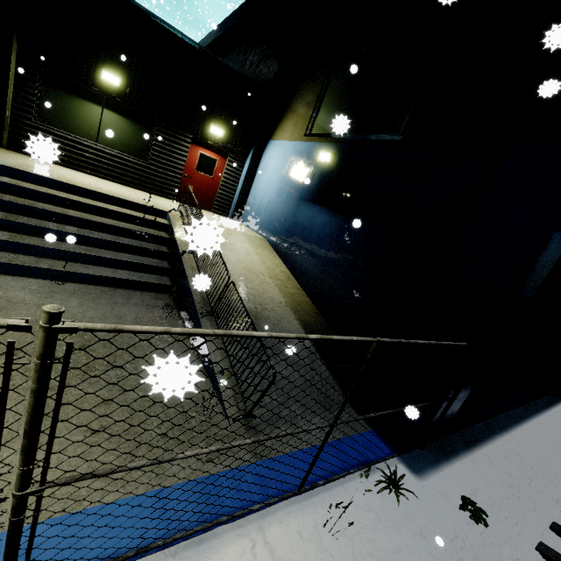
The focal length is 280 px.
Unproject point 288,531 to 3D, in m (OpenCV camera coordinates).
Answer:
(0.08, 2.53, 2.82)

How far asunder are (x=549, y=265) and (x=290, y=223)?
21.3 ft

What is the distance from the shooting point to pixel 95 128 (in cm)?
890

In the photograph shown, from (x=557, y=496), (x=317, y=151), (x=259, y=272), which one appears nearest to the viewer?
(x=557, y=496)

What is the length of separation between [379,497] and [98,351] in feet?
14.3

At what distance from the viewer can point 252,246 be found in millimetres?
9156

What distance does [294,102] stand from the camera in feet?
33.4

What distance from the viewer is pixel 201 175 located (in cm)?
1101

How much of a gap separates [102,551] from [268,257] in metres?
7.56

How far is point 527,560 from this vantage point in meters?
3.43

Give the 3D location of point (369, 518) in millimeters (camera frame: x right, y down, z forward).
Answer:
(1037, 2774, 3270)

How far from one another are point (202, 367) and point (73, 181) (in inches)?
246

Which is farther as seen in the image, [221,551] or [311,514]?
[311,514]

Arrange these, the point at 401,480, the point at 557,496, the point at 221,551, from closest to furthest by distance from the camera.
the point at 221,551, the point at 401,480, the point at 557,496

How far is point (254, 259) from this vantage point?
8.47 meters

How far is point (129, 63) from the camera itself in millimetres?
8570

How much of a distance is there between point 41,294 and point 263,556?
520 centimetres

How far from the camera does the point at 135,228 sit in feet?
24.0

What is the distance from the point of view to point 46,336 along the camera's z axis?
1239 mm

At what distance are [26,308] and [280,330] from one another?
4.39 m

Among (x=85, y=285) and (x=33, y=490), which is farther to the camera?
(x=85, y=285)

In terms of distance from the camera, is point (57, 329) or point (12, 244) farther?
point (12, 244)

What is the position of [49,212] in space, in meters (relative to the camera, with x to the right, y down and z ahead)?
(-5.08, -1.49, 6.17)
